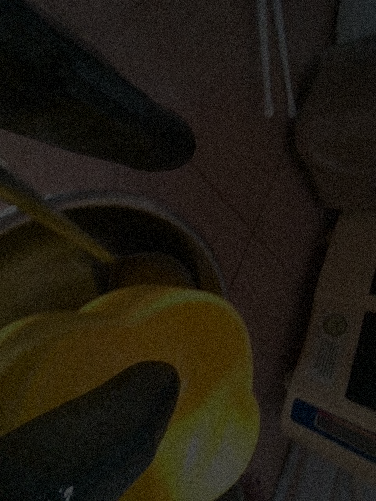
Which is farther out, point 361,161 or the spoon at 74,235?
point 361,161
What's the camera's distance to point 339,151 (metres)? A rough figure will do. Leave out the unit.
0.24
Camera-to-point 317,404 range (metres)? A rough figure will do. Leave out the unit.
0.26
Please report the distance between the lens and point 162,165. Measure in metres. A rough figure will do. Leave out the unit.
0.09
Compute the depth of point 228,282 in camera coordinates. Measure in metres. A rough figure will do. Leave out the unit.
0.24
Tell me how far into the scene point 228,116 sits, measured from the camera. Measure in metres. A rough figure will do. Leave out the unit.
0.21
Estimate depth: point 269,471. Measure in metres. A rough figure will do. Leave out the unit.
0.32
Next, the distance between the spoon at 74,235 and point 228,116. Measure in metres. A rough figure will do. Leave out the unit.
0.14
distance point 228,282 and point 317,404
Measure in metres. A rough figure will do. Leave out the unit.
0.13
